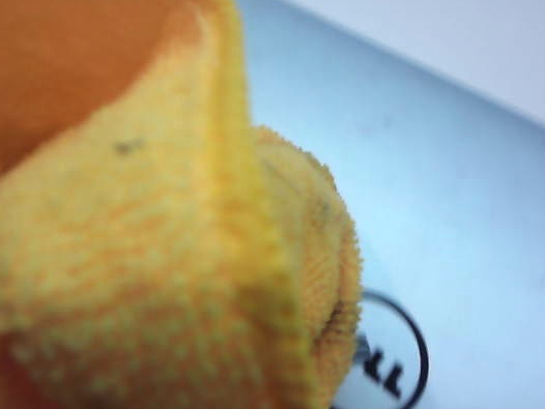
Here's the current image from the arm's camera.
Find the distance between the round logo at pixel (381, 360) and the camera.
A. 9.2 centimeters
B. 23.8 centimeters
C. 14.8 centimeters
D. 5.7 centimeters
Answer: C
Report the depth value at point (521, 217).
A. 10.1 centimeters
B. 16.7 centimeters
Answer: B
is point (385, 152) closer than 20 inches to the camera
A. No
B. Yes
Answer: B
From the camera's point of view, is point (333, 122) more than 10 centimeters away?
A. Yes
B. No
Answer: A
